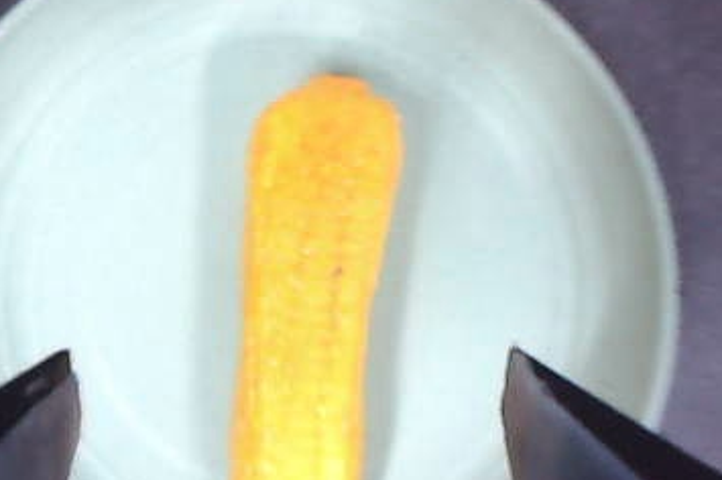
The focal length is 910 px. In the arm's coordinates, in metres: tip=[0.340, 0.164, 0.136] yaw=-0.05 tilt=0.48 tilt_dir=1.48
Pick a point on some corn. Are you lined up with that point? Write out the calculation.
Corn: pixel (316, 324)
Going straight down, the gripper lands at: (282, 343)
Gap right in the picture ~ 0.009 m
Gap up in the picture ~ 0.005 m
Picture right, in the arm's axes = (cos(yaw), sin(yaw)) = (cos(-0.05), sin(-0.05)) = (0.999, -0.050)
Picture up, in the arm's axes = (-sin(yaw), cos(yaw)) = (0.050, 0.999)
Move = gap right * picture right + gap up * picture up = 0.009 * (0.999, -0.050) + 0.005 * (0.050, 0.999) = (0.009, 0.005) m
Target = tip + move = (0.340, 0.164) + (0.009, 0.005) = (0.349, 0.169) m
Length of the move = sqrt(0.009**2 + 0.005**2) = 0.010 m
Lined up (within 0.02 m)? 0.010 < 0.02, so yes
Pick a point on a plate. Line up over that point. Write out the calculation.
Plate: pixel (35, 202)
Going straight down, the gripper lands at: (282, 343)
Gap right in the picture ~ -0.068 m
Gap up in the picture ~ 0.037 m
Picture right, in the arm's axes = (cos(yaw), sin(yaw)) = (cos(-0.05), sin(-0.05)) = (0.999, -0.050)
Picture up, in the arm's axes = (-sin(yaw), cos(yaw)) = (0.050, 0.999)
Move = gap right * picture right + gap up * picture up = -0.068 * (0.999, -0.050) + 0.037 * (0.050, 0.999) = (-0.066, 0.040) m
Target = tip + move = (0.340, 0.164) + (-0.066, 0.040) = (0.274, 0.204) m
Length of the move = sqrt((-0.066)**2 + 0.040**2) = 0.077 m
Lined up already (within 0.02 m)? 0.077 >= 0.02, so no
